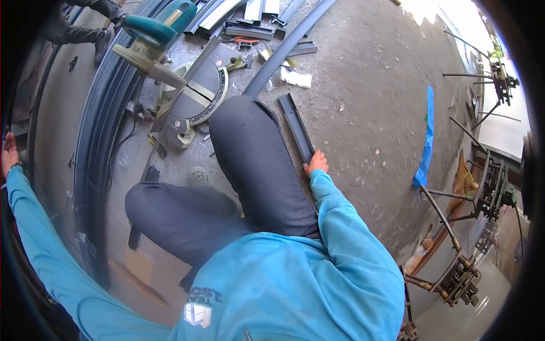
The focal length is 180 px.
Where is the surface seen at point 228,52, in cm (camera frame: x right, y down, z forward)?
(-15.6, -48.4, 55.5)

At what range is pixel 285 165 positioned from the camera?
1.090 feet

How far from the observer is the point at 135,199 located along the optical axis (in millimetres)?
331

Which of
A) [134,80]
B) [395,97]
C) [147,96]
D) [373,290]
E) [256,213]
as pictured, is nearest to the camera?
[373,290]

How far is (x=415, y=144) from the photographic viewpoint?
77.1cm

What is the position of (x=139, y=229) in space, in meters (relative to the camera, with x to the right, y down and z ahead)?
(-0.325, 0.135, 0.336)

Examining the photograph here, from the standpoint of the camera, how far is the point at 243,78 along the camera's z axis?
0.655 meters

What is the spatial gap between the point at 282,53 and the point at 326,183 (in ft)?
1.722

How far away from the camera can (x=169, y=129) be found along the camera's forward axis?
615 millimetres

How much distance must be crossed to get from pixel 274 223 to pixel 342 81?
704 millimetres

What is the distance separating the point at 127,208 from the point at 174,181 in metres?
0.427

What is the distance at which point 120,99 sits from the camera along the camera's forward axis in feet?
1.697

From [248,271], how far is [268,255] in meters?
0.057

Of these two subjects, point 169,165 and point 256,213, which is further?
point 169,165

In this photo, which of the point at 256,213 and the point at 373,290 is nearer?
the point at 373,290

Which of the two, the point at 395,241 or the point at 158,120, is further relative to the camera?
the point at 395,241

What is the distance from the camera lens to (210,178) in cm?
72.0

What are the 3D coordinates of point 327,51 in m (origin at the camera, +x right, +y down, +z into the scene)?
(0.278, -0.577, 0.633)

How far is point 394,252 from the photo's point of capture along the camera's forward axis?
100.7 centimetres

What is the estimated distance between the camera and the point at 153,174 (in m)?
0.692

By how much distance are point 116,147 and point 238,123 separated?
2.834 ft

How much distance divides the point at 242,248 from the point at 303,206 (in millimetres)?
170

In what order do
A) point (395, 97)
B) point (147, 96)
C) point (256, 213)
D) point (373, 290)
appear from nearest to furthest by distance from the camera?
point (373, 290), point (256, 213), point (147, 96), point (395, 97)
